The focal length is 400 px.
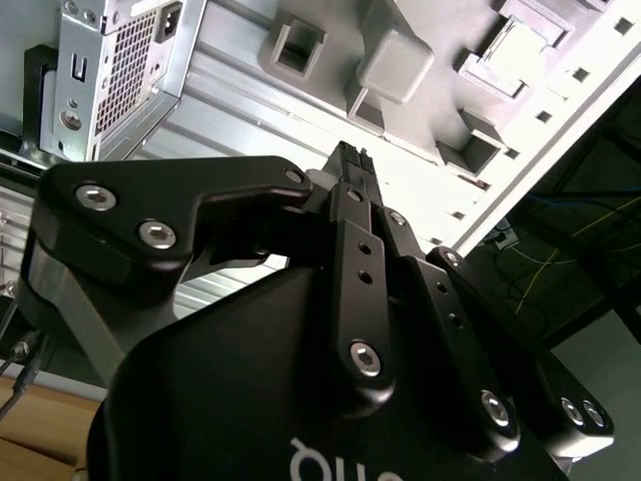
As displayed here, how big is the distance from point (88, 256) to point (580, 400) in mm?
115

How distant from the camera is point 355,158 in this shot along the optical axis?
0.17 m

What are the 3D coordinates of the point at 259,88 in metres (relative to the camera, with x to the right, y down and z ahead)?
(-0.050, -0.129, 0.341)

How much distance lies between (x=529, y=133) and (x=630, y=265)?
5.062ft

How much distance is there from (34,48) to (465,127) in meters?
0.31

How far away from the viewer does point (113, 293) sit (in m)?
0.07

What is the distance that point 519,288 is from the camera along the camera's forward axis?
1.61 m

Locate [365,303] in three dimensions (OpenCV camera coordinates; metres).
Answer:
(0.010, 0.013, 0.083)

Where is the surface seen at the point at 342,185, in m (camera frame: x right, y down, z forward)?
(0.008, -0.018, 0.131)

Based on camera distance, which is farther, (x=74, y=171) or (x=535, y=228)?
(x=535, y=228)

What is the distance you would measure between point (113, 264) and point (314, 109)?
0.31m

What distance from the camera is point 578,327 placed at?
1694mm

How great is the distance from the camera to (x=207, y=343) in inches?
2.59

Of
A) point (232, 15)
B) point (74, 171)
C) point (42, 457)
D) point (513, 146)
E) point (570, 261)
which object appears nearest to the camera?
point (74, 171)

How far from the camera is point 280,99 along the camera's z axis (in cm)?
34.7

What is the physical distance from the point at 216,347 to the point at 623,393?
75.41 inches

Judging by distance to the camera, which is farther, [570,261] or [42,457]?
[570,261]

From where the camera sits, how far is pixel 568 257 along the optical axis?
1481 millimetres

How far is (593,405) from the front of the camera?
9.9 cm

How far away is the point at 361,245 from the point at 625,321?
1.44 meters

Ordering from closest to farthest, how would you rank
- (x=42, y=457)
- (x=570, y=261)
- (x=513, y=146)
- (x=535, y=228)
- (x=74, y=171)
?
(x=74, y=171) → (x=513, y=146) → (x=42, y=457) → (x=535, y=228) → (x=570, y=261)

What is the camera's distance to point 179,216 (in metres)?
0.08

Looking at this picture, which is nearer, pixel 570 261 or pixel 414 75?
pixel 414 75
